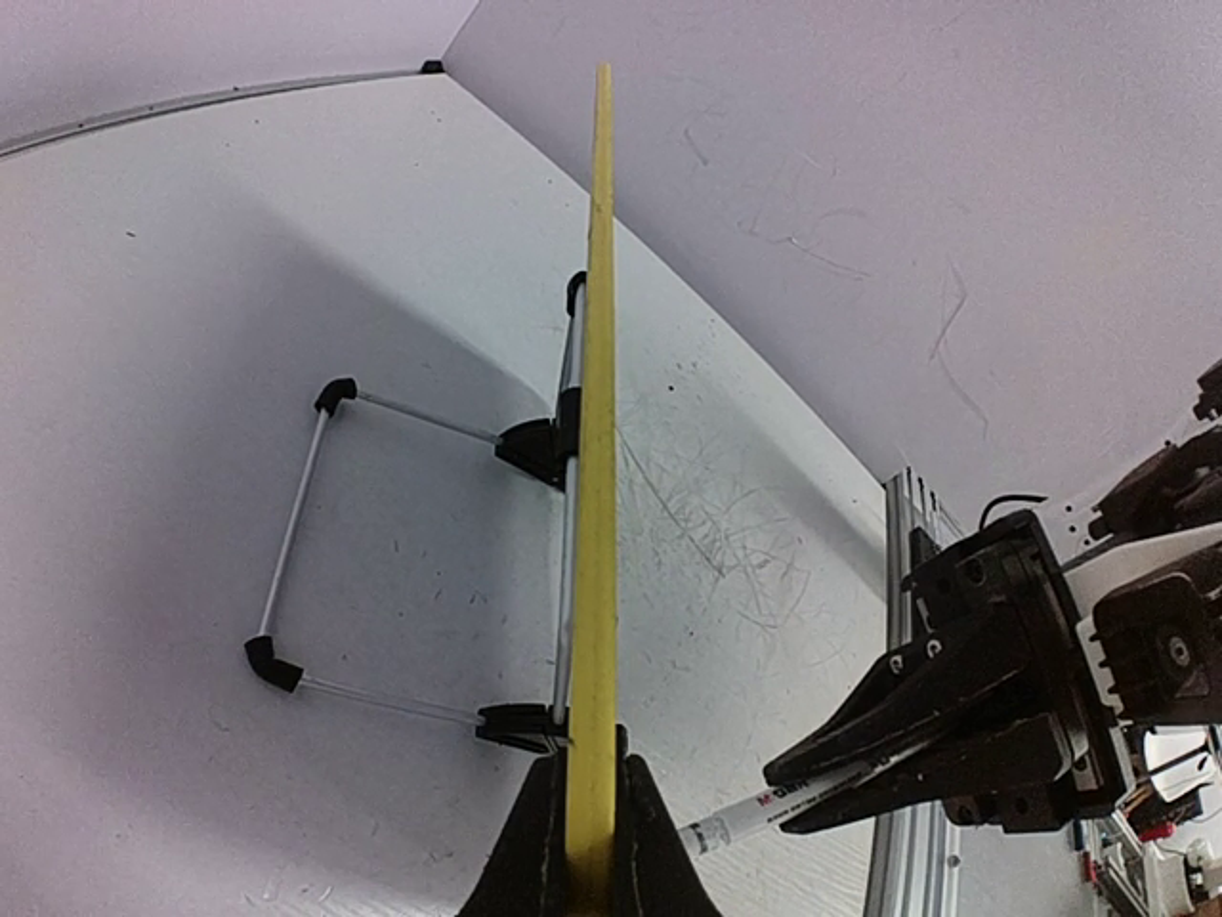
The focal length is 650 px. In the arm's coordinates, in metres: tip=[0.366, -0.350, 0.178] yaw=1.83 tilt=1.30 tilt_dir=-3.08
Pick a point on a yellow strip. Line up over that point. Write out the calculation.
Yellow strip: at (592, 711)
Going straight down, the gripper lands at: (323, 860)
Error right in the picture ~ -0.013 m (as if seen from straight overhead; perspective puts the point's pixel right of the landing spot)
Error up in the picture ~ 0.001 m
Picture right, in the arm's axes = (cos(yaw), sin(yaw)) = (cos(1.83), sin(1.83)) = (-0.256, 0.967)
Picture up, in the arm's axes = (-sin(yaw), cos(yaw)) = (-0.967, -0.256)
Move = error right * picture right + error up * picture up = -0.013 * (-0.256, 0.967) + 0.001 * (-0.967, -0.256) = (0.002, -0.013) m
Target = tip + move = (0.366, -0.350) + (0.002, -0.013) = (0.368, -0.363) m
Length of the move = sqrt(0.002**2 + (-0.013)**2) = 0.013 m
Lined up to begin with (within 0.02 m)? 0.013 < 0.02, so yes
